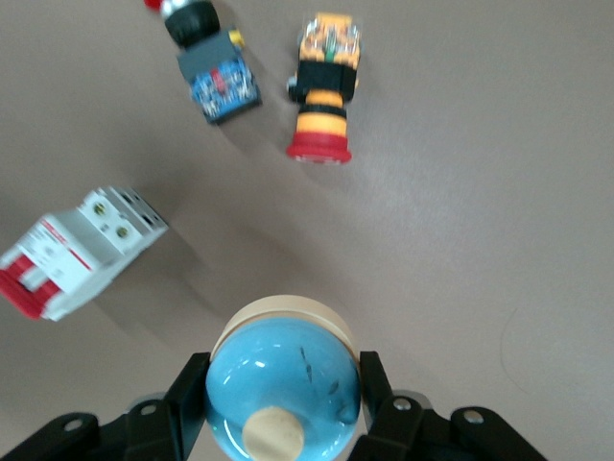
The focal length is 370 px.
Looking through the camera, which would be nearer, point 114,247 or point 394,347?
point 114,247

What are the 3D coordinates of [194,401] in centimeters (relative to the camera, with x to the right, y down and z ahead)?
(-4.1, 6.0, 13.0)

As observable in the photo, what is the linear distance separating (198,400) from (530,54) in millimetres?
258

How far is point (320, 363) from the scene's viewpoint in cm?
12.5

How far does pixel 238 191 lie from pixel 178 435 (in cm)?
15.4

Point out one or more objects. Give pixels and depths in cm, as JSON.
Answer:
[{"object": "shiny blue domed bell", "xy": [284, 379], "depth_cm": 12.2}]

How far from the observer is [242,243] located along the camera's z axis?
0.25 meters

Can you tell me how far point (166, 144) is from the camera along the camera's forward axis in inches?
9.29

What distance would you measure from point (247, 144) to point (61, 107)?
120 millimetres

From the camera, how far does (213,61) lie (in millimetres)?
199

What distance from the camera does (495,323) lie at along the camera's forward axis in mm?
253

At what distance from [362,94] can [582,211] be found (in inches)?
6.37

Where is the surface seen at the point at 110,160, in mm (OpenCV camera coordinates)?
(-128, -46, 238)

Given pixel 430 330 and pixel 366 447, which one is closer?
pixel 366 447

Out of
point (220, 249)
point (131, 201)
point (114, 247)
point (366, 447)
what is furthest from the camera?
point (220, 249)

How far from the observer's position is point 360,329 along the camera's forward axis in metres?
0.26

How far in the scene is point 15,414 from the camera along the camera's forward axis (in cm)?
27.2

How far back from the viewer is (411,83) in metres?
0.23
